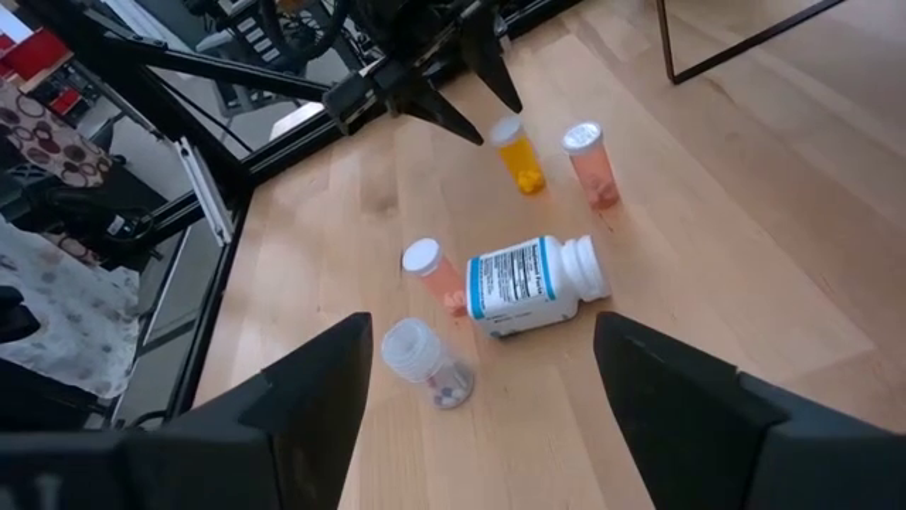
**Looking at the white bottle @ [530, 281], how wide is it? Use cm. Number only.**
5.2

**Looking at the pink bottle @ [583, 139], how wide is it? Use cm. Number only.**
2.3

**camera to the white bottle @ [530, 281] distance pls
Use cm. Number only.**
27.4

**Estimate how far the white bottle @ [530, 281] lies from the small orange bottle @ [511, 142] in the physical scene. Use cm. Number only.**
12.4

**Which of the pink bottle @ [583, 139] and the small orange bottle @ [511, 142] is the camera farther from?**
small orange bottle

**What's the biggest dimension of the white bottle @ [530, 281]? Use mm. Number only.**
81

